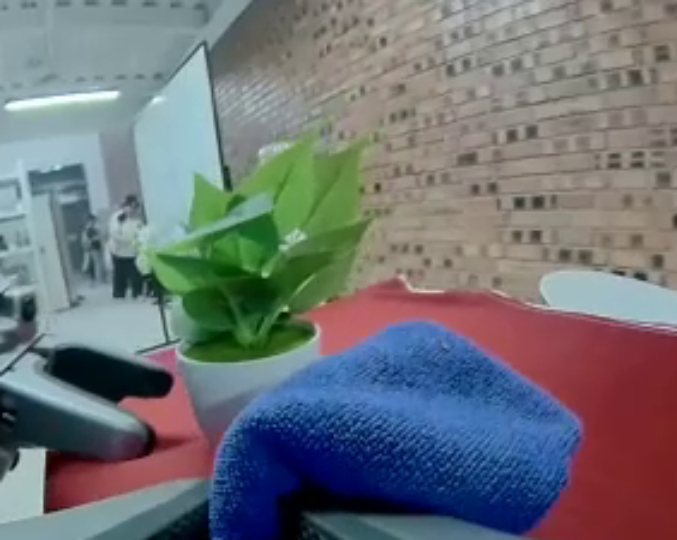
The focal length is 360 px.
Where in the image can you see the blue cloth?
(373,478)

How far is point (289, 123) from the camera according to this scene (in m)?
2.566

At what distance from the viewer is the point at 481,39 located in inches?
57.88

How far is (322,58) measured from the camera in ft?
7.158

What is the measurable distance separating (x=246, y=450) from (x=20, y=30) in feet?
13.386

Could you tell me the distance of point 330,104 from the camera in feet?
7.303

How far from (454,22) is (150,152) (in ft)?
6.740

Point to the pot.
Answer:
[241,373]

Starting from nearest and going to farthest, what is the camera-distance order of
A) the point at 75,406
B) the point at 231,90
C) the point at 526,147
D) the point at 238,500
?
1. the point at 238,500
2. the point at 75,406
3. the point at 526,147
4. the point at 231,90

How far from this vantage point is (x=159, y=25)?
2.982m

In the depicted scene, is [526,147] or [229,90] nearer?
[526,147]

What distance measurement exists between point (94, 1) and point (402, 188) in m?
3.312

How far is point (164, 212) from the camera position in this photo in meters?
2.302

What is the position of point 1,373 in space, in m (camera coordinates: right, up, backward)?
(-0.204, -0.063, -0.155)

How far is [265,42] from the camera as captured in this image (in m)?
2.571

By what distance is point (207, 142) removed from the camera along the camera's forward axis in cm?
174.6

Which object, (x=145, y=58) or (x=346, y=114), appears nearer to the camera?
(x=346, y=114)

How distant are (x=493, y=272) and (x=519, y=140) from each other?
0.577 m

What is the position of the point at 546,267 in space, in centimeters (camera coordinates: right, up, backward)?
(86.8, 1.8, -148.6)
